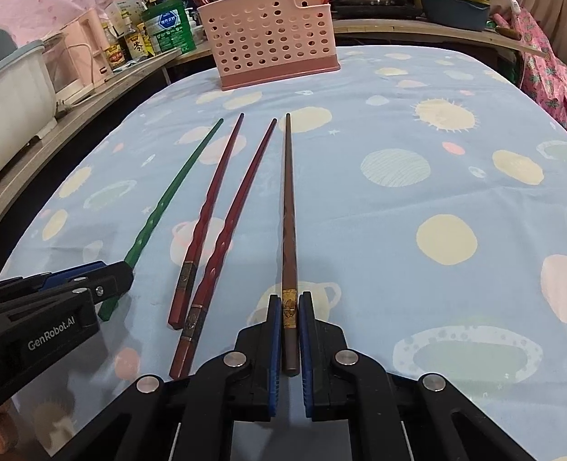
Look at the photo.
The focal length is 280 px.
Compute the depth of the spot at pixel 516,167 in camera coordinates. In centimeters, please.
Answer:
15.8 cm
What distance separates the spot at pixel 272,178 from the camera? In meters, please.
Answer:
0.202 m
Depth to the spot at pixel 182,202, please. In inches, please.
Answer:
8.2 in
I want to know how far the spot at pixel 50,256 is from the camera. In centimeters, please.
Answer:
20.9 cm
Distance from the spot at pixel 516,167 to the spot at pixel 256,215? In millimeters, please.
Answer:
201 mm
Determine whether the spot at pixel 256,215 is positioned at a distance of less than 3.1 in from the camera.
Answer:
No
